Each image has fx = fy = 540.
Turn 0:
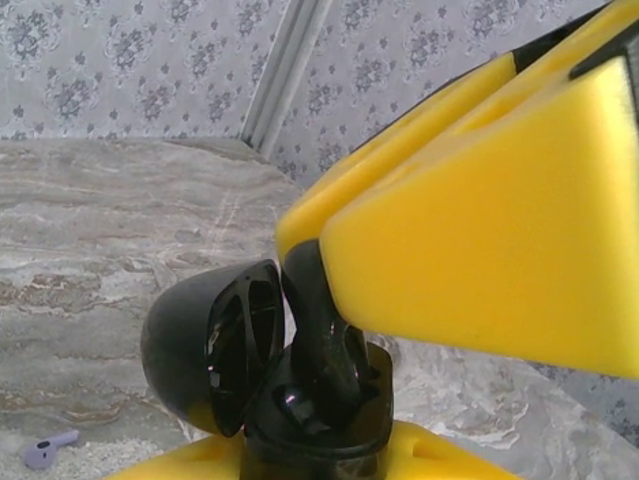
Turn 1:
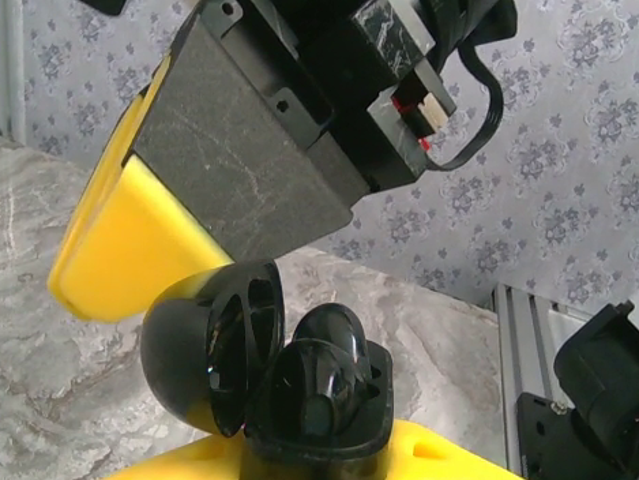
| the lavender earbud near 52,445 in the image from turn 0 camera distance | 28 centimeters |
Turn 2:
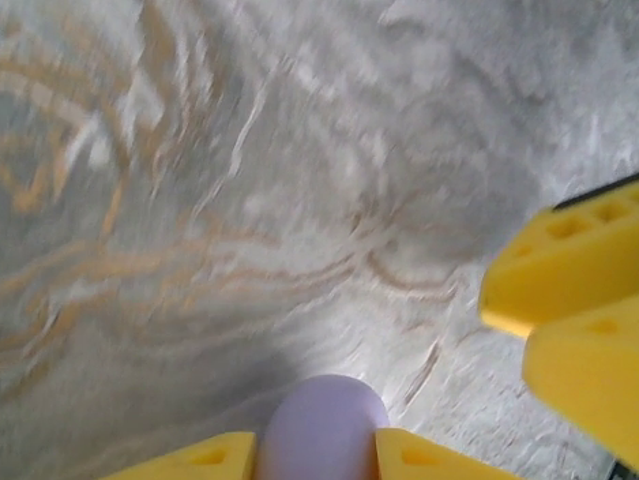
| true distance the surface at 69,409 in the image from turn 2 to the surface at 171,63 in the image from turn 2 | 6 centimeters |
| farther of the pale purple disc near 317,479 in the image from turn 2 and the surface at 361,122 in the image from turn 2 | the surface at 361,122 in the image from turn 2 |
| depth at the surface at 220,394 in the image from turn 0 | 6 centimeters |
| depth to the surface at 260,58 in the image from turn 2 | 11 centimeters |
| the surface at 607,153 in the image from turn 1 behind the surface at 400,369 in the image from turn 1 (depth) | 11 centimeters |
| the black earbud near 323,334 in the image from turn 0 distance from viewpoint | 7 centimeters |
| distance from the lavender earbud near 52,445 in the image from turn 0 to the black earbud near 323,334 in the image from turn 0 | 27 centimeters |
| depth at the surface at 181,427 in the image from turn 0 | 34 centimeters |
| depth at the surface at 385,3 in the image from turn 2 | 14 centimeters |
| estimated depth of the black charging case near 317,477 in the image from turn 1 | 6 centimeters |
